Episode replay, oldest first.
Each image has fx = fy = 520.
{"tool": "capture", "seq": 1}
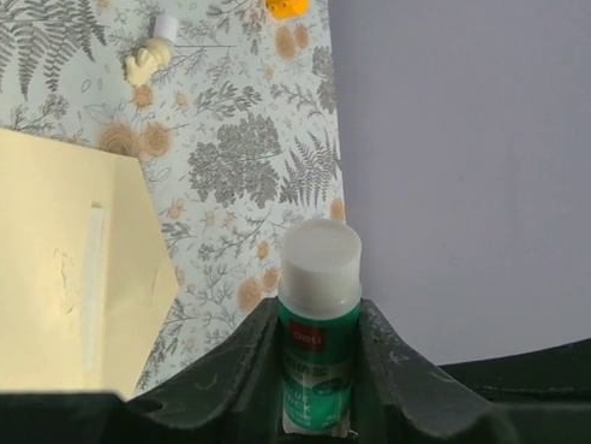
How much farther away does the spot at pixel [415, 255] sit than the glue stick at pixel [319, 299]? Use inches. 25.3 in
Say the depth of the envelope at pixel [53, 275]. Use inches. 15.5 in
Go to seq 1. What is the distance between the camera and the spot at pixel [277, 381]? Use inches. 4.7 in
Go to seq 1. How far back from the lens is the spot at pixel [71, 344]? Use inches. 16.0 in
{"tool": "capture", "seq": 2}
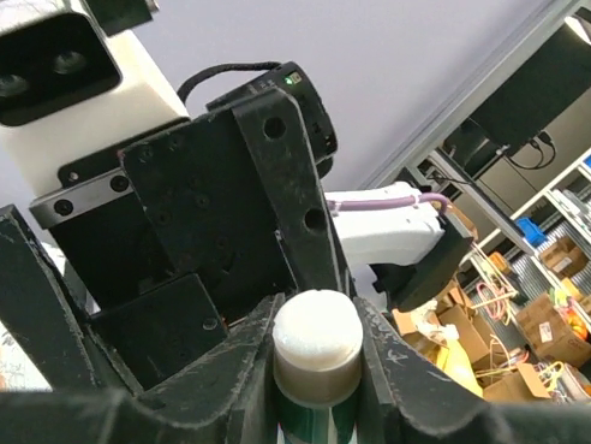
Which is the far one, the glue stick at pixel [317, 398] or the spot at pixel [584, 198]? the spot at pixel [584, 198]
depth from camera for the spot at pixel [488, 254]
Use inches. 169.7 in
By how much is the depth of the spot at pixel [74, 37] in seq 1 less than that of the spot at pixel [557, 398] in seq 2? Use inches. 103.1 in
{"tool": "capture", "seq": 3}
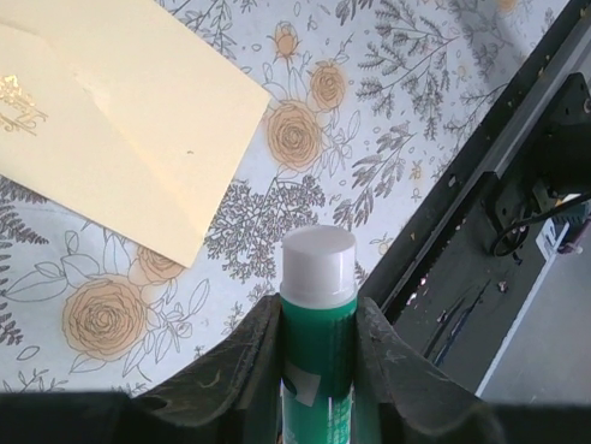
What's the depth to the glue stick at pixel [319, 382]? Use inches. 5.1 in
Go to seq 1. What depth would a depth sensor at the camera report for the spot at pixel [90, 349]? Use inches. 16.5 in
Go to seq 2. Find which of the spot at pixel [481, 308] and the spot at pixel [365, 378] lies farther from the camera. the spot at pixel [481, 308]
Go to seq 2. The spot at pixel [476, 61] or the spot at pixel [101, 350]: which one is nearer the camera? the spot at pixel [101, 350]
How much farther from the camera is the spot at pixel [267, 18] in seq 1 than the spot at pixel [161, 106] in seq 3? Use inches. 13.3 in
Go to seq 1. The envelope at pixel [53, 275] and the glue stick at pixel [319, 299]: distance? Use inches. 13.4 in
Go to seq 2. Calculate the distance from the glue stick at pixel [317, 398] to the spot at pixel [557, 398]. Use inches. 137.9 in
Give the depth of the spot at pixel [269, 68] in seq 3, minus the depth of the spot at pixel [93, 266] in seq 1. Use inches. -4.6 in
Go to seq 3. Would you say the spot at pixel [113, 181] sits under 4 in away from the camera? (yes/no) no
